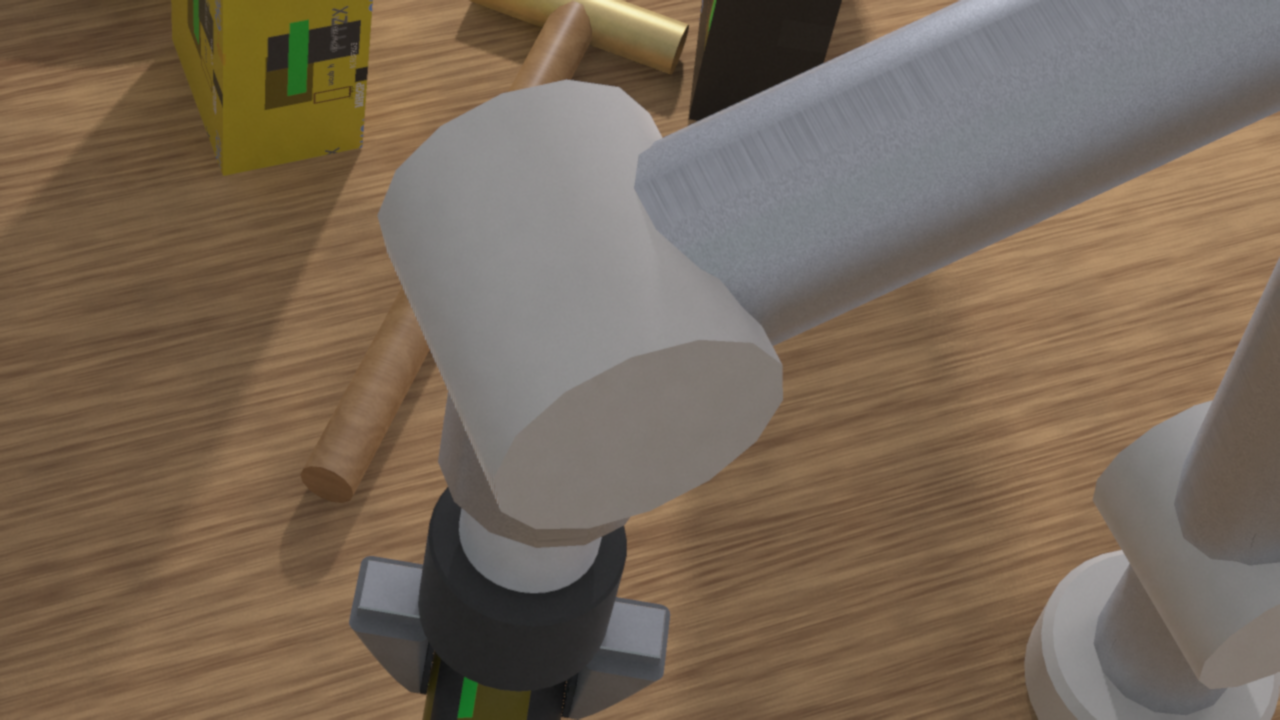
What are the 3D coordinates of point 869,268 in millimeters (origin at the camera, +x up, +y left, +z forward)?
(23, -58, 615)

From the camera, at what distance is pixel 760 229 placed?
0.60 m

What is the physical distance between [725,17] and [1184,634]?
38.6cm

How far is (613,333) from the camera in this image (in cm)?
58.2

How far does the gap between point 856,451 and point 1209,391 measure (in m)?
0.18

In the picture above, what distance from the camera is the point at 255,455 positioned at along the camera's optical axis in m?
1.07

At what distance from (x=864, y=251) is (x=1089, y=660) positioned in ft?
1.52

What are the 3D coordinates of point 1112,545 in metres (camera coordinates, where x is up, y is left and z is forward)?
(-0.084, -0.215, 1.103)

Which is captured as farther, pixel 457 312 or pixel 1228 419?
pixel 1228 419

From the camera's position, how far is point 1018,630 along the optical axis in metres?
1.07

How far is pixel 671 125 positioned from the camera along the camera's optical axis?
121.3 centimetres

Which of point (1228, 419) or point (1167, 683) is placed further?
point (1167, 683)

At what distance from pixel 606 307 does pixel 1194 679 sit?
49.0 cm

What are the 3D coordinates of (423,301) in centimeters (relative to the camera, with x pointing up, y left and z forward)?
(1.5, 5.6, 62.2)

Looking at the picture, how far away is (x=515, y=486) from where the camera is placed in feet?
1.99

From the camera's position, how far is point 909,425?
44.35 inches

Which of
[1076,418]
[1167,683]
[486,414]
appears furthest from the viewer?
[1076,418]

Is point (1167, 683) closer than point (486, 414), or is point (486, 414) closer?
point (486, 414)

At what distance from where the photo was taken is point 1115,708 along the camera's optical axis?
1.01 m

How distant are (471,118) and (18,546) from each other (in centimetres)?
48.3

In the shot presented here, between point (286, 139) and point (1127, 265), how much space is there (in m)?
0.42

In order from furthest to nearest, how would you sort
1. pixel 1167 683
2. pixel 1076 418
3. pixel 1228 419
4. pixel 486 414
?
pixel 1076 418, pixel 1167 683, pixel 1228 419, pixel 486 414

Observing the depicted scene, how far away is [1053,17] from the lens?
0.61 metres
